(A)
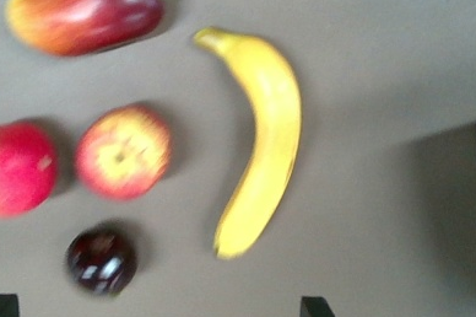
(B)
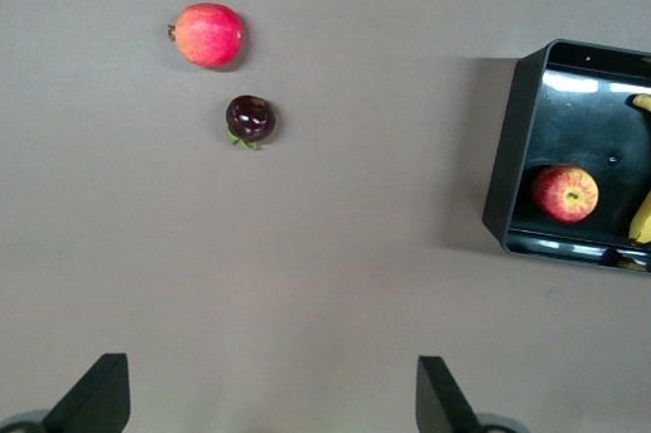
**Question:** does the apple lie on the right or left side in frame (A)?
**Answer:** Left

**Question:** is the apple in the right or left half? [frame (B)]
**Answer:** Right

